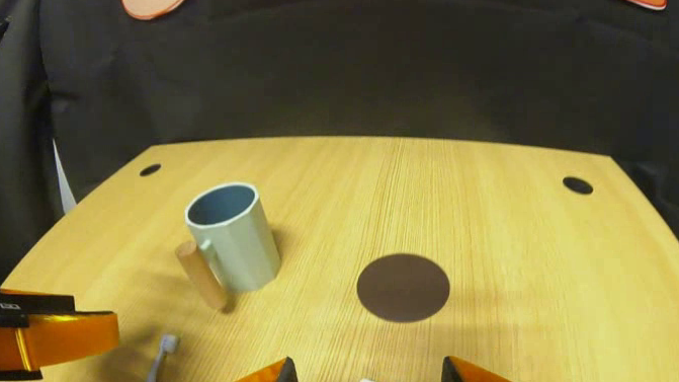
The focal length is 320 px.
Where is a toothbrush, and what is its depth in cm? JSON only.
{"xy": [157, 375], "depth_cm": 23.4}
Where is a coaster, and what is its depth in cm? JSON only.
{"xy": [403, 287], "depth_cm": 31.3}
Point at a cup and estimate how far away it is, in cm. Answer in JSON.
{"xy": [233, 236], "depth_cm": 26.6}
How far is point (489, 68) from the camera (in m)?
0.462
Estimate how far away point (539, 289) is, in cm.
29.5
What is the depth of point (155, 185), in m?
0.546
